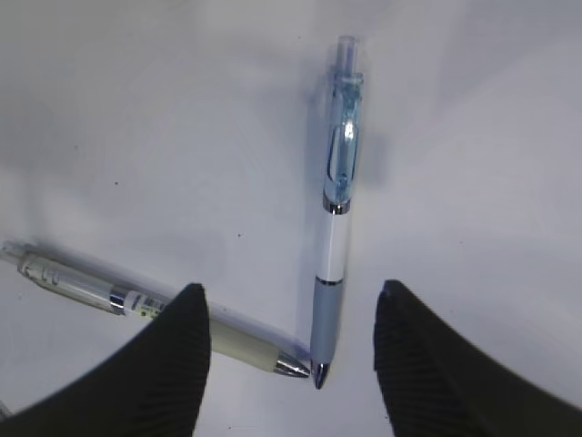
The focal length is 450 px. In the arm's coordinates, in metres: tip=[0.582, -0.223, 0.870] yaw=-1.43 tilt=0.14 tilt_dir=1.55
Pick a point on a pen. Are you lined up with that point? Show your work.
Pen: at (346, 99)
Going straight down, the gripper lands at: (309, 194)
Error right in the picture ≈ 0.013 m
Error up in the picture ≈ 0.041 m
Picture right, in the arm's axes = (cos(yaw), sin(yaw)) = (cos(-1.43), sin(-1.43)) = (0.140, -0.990)
Picture up, in the arm's axes = (-sin(yaw), cos(yaw)) = (0.990, 0.140)
Move = error right × picture right + error up × picture up = 0.013 × (0.140, -0.990) + 0.041 × (0.990, 0.140) = (0.042, -0.007) m
Goal = tip + move = (0.582, -0.223) + (0.042, -0.007) = (0.624, -0.230) m
Distance to move = √(0.042² + (-0.007)²) = 0.043 m
Lined up (within 0.02 m)? 0.043 ≥ 0.02, so no
